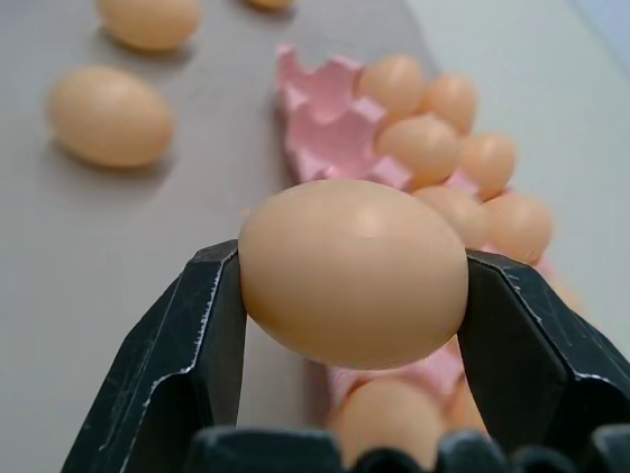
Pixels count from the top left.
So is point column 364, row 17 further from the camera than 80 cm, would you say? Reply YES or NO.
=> NO
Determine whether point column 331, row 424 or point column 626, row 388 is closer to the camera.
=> point column 626, row 388
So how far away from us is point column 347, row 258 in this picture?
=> 8.4 cm
